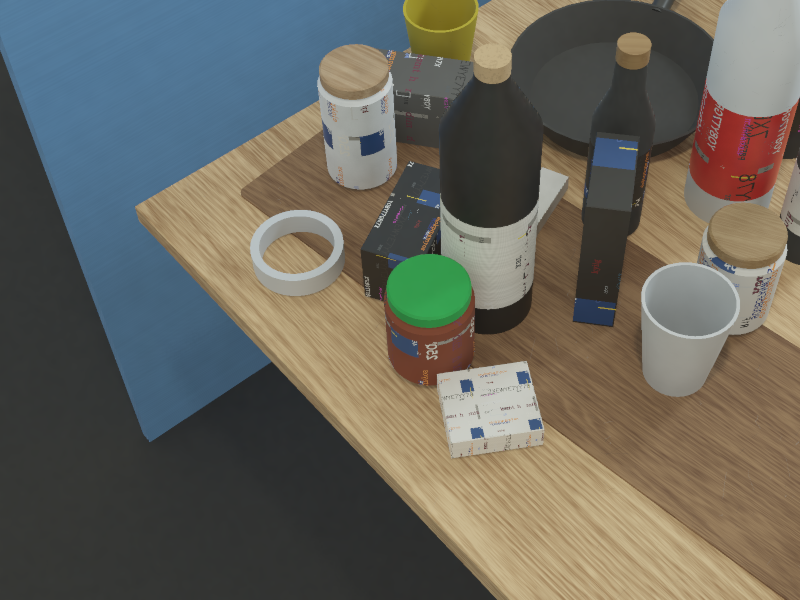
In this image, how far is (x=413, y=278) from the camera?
1.133 meters

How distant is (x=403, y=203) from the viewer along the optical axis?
4.041 feet

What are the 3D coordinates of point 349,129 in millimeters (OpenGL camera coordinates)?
(-51, 171, -1269)

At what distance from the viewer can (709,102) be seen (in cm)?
120.0

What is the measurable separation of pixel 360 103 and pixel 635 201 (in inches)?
11.33

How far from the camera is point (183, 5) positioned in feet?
4.984

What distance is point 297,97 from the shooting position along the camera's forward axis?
175.6 cm

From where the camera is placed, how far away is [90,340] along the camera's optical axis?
85.18 inches

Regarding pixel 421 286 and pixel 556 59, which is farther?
pixel 556 59

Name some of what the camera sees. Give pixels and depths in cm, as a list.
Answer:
- jar (358, 116): 125.4 cm

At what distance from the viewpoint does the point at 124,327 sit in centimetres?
181.5

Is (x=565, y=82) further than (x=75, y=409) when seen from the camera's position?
No

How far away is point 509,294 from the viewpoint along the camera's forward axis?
46.36 inches

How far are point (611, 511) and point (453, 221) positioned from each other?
0.944 feet

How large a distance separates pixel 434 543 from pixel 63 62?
0.894m

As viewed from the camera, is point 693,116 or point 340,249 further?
point 693,116

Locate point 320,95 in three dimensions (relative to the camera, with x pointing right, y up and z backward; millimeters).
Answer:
(-79, 204, -1261)

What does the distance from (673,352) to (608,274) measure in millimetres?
101
